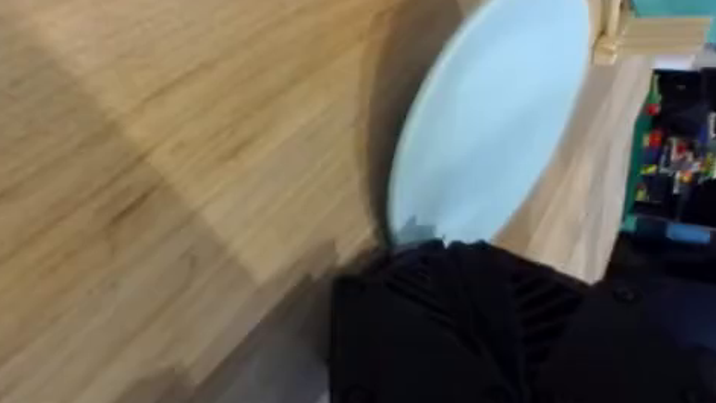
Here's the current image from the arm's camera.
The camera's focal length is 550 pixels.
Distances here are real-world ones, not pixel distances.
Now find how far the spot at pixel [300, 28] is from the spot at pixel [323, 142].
roughly 31 mm
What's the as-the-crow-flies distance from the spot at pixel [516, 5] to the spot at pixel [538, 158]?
roughly 65 mm
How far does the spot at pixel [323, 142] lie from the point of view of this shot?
roughly 152 mm
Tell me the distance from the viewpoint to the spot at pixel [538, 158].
roughly 221 mm
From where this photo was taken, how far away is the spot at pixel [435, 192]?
roughly 195 mm
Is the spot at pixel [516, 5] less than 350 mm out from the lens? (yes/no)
yes
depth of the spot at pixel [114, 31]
roughly 93 mm
